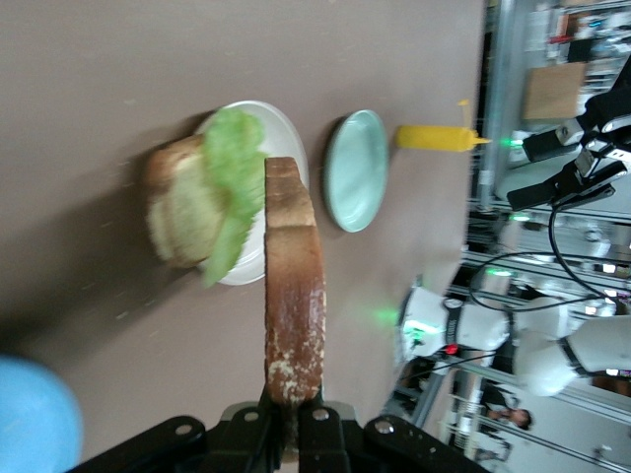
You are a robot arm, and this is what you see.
[INFO] width across the bread at (294, 266): 1.7 cm
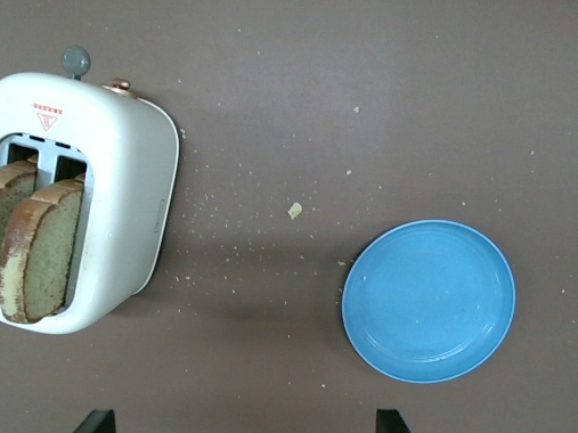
[INFO] width across the blue plate at (429, 289): 19.7 cm
